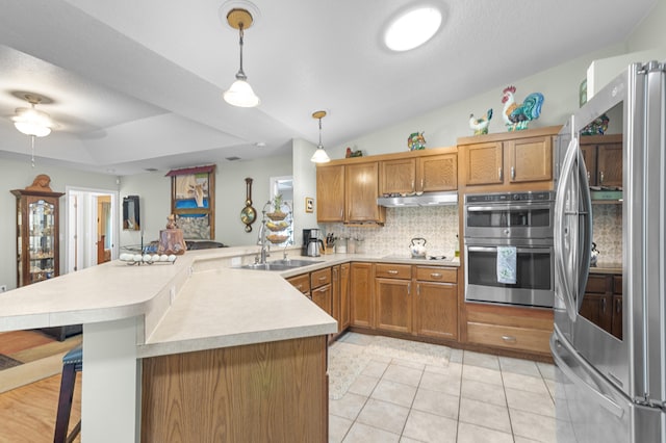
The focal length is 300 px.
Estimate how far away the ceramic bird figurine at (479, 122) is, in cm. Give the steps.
Edges: (487, 110), (487, 133)
True size ~ 24.7 cm
Size in the image = 133 - 110 = 23 px
Depth = focal length * true size / size in the image = 300 * 24.7 / 23 = 322.2 cm
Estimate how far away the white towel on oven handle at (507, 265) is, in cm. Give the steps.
Edges: (506, 246), (506, 284)
True size ~ 35.7 cm
Size in the image = 284 - 246 = 38 px
Depth = focal length * true size / size in the image = 300 * 35.7 / 38 = 281.8 cm
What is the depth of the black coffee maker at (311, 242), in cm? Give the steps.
Edges: (311, 228), (311, 256)
True size ~ 35.7 cm
Size in the image = 256 - 228 = 28 px
Depth = focal length * true size / size in the image = 300 * 35.7 / 28 = 382.5 cm
